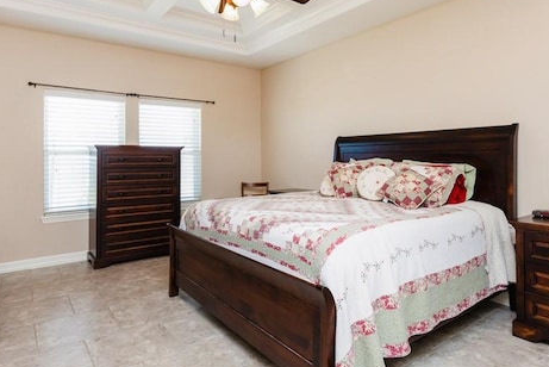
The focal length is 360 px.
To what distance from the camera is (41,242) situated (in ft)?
13.8

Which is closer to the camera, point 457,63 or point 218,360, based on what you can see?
point 218,360

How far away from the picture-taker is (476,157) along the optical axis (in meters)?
3.02

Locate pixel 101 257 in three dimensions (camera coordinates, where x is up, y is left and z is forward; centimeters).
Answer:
(-80, 188, 404)

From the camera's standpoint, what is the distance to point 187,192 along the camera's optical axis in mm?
5238

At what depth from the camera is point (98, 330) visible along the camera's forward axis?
104 inches

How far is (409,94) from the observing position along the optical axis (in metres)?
3.61

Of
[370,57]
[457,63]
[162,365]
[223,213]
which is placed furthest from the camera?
[370,57]

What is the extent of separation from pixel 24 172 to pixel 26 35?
152 cm

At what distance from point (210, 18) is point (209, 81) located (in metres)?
1.16

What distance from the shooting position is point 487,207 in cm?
275

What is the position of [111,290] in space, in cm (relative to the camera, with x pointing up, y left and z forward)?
(-97, 150, 343)

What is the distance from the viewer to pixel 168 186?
4.42 m

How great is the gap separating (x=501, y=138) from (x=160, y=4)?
133 inches

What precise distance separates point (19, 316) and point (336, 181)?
2834mm

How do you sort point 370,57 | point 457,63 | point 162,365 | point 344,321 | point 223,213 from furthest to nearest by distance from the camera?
1. point 370,57
2. point 457,63
3. point 223,213
4. point 162,365
5. point 344,321

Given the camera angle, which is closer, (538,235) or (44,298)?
(538,235)

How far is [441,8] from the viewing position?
10.7 feet

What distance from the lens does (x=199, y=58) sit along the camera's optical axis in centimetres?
511

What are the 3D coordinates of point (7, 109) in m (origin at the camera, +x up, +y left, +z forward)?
(0.81, 2.87, 3.92)

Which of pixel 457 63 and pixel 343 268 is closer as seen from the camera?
pixel 343 268

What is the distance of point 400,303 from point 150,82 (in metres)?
4.17

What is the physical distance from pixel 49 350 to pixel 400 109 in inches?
140
